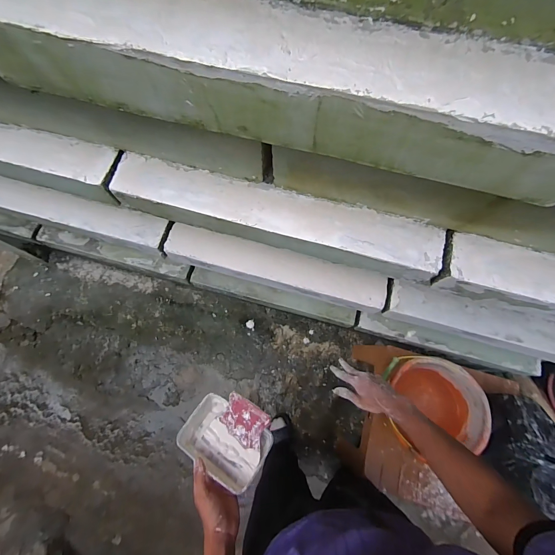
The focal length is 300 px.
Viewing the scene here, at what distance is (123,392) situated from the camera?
138.9cm

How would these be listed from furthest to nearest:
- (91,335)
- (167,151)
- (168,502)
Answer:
(91,335), (168,502), (167,151)

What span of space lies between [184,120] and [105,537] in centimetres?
156.0

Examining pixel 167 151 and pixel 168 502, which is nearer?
pixel 167 151

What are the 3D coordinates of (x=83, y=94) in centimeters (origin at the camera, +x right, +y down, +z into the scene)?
(-20.9, -19.8, 32.0)

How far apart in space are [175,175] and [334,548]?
24.66 inches

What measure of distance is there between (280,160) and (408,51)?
0.782 ft

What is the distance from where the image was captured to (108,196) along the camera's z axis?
0.560 m

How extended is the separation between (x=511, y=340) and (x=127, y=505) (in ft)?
4.960

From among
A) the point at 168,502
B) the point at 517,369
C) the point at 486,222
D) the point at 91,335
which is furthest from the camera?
the point at 91,335

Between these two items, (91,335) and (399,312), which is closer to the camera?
(399,312)

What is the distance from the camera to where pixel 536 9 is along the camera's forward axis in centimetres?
22.3

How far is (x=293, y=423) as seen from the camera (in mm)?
1350

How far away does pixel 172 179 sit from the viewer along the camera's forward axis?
1.771 ft

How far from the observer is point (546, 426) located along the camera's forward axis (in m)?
0.747

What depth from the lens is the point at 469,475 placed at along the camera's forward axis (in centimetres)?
43.3

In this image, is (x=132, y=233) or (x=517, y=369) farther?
(x=517, y=369)

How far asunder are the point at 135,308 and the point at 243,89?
1464 millimetres

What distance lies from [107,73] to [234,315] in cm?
129.0

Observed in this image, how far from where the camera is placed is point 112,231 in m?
0.800

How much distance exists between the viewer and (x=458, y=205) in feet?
1.448

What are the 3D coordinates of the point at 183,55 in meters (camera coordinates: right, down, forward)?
(-0.079, -0.185, 0.246)

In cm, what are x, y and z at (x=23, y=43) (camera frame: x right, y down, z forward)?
(-23.4, -21.6, 27.3)
